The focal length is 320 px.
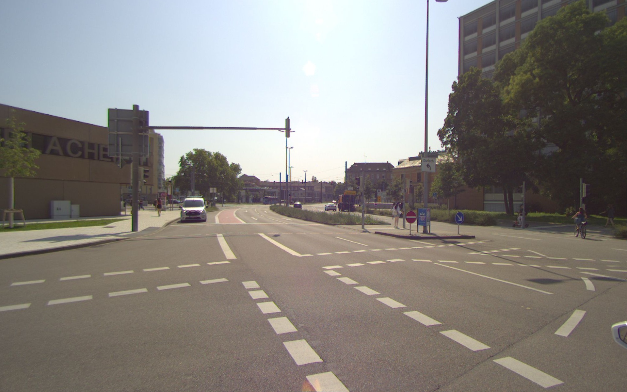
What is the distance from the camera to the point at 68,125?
2551 centimetres

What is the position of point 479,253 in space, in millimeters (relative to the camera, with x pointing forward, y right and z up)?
(9900, 5033, -1638)

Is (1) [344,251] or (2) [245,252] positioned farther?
(1) [344,251]

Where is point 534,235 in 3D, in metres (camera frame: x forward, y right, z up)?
(17.02, 11.57, -1.89)

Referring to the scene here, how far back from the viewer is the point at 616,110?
28.2 metres

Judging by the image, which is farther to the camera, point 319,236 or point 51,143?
point 51,143

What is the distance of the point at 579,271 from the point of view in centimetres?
760

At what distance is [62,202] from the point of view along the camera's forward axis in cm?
2459

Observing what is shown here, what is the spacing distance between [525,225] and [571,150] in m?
10.5

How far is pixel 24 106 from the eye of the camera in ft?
74.7

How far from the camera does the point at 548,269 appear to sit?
7668 millimetres

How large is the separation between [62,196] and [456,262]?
94.9 ft

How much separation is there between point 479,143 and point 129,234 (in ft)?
104

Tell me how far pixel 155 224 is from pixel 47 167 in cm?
1257

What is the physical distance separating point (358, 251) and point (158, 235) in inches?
334

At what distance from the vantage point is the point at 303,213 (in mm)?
29920

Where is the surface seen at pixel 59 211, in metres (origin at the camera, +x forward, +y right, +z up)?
(24.46, -19.46, -0.93)

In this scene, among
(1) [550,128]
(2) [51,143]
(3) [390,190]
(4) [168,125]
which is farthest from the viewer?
(3) [390,190]

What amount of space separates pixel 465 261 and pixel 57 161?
29143 millimetres

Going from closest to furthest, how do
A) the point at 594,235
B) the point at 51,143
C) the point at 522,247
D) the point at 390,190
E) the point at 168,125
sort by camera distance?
the point at 522,247 < the point at 168,125 < the point at 594,235 < the point at 51,143 < the point at 390,190

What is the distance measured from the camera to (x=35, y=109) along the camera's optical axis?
23.4 meters

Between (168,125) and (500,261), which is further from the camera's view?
(168,125)

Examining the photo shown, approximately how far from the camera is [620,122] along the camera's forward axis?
1072 inches
